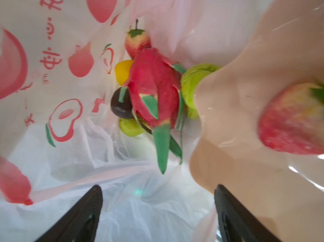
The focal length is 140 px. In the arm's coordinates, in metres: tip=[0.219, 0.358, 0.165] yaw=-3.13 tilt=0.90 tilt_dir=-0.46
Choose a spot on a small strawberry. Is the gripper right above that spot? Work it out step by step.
Small strawberry: pixel (136, 43)
Going straight down, the gripper lands at: (237, 142)
Error right in the image ≈ -0.183 m
Error up in the image ≈ 0.161 m
Image right, in the arm's axes = (cos(yaw), sin(yaw)) = (cos(-3.13), sin(-3.13)) = (-1.000, -0.012)
Image up, in the arm's axes = (-sin(yaw), cos(yaw)) = (0.012, -1.000)
Move = error right × image right + error up × image up = -0.183 × (-1.000, -0.012) + 0.161 × (0.012, -1.000) = (0.185, -0.159) m
Target = tip + move = (0.219, 0.358) + (0.185, -0.159) = (0.404, 0.199) m
Distance to move = √(0.185² + (-0.159)²) = 0.244 m
Lined up (within 0.02 m)? 0.244 ≥ 0.02, so no
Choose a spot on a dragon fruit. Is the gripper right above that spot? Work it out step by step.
Dragon fruit: pixel (154, 87)
Going straight down, the gripper lands at: (237, 142)
Error right in the image ≈ -0.089 m
Error up in the image ≈ 0.072 m
Image right, in the arm's axes = (cos(yaw), sin(yaw)) = (cos(-3.13), sin(-3.13)) = (-1.000, -0.012)
Image up, in the arm's axes = (-sin(yaw), cos(yaw)) = (0.012, -1.000)
Move = error right × image right + error up × image up = -0.089 × (-1.000, -0.012) + 0.072 × (0.012, -1.000) = (0.090, -0.071) m
Target = tip + move = (0.219, 0.358) + (0.090, -0.071) = (0.309, 0.287) m
Distance to move = √(0.090² + (-0.071)²) = 0.115 m
Lined up (within 0.02 m)? 0.115 ≥ 0.02, so no
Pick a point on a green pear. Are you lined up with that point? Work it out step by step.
Green pear: pixel (191, 82)
Going straight down, the gripper lands at: (237, 142)
Error right in the image ≈ -0.042 m
Error up in the image ≈ 0.076 m
Image right, in the arm's axes = (cos(yaw), sin(yaw)) = (cos(-3.13), sin(-3.13)) = (-1.000, -0.012)
Image up, in the arm's axes = (-sin(yaw), cos(yaw)) = (0.012, -1.000)
Move = error right × image right + error up × image up = -0.042 × (-1.000, -0.012) + 0.076 × (0.012, -1.000) = (0.043, -0.075) m
Target = tip + move = (0.219, 0.358) + (0.043, -0.075) = (0.262, 0.283) m
Distance to move = √(0.043² + (-0.075)²) = 0.086 m
Lined up (within 0.02 m)? 0.086 ≥ 0.02, so no
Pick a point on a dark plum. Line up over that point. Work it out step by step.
Dark plum: pixel (120, 107)
Going straight down, the gripper lands at: (237, 142)
Error right in the image ≈ -0.184 m
Error up in the image ≈ 0.040 m
Image right, in the arm's axes = (cos(yaw), sin(yaw)) = (cos(-3.13), sin(-3.13)) = (-1.000, -0.012)
Image up, in the arm's axes = (-sin(yaw), cos(yaw)) = (0.012, -1.000)
Move = error right × image right + error up × image up = -0.184 × (-1.000, -0.012) + 0.040 × (0.012, -1.000) = (0.184, -0.038) m
Target = tip + move = (0.219, 0.358) + (0.184, -0.038) = (0.403, 0.320) m
Distance to move = √(0.184² + (-0.038)²) = 0.188 m
Lined up before the move (within 0.02 m)? 0.188 ≥ 0.02, so no
